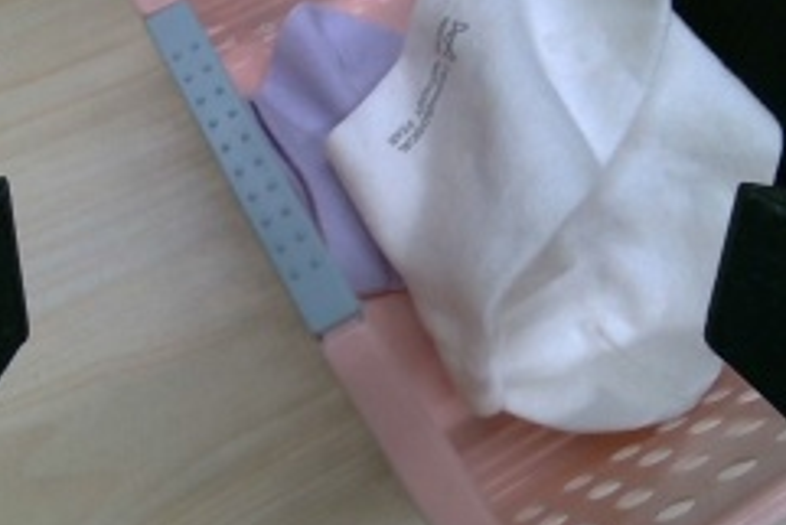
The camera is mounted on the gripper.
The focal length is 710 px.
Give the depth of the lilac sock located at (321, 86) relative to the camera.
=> The camera is 22.6 cm from the lilac sock located at (321, 86).
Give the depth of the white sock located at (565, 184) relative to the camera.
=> The camera is 17.1 cm from the white sock located at (565, 184).
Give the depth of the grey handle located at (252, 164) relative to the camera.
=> The camera is 14.2 cm from the grey handle located at (252, 164).
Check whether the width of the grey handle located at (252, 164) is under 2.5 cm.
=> Yes.
